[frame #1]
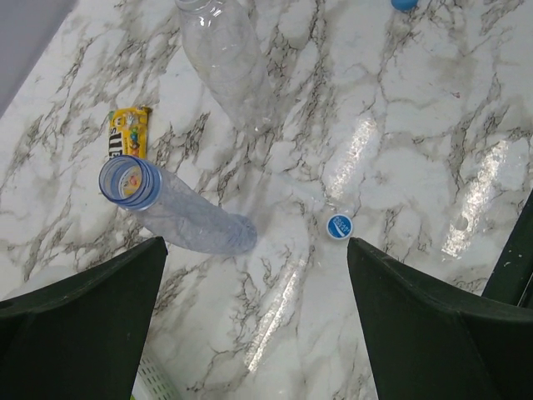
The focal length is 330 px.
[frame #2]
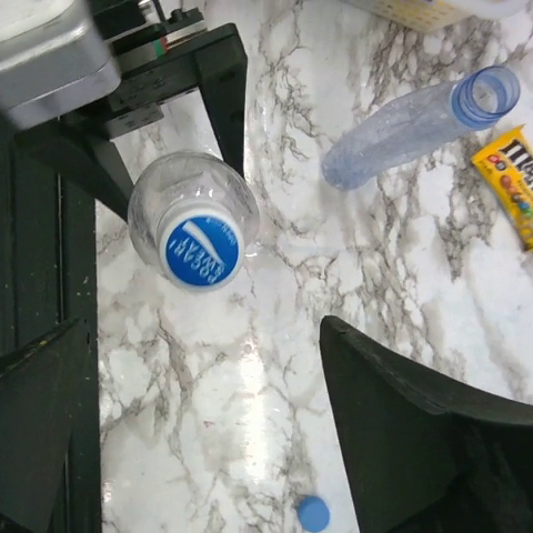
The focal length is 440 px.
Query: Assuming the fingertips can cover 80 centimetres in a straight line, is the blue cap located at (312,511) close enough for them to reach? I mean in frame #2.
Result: yes
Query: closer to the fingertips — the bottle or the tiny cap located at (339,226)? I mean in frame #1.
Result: bottle
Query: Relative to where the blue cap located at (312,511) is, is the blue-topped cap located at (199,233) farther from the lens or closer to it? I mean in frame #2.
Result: closer
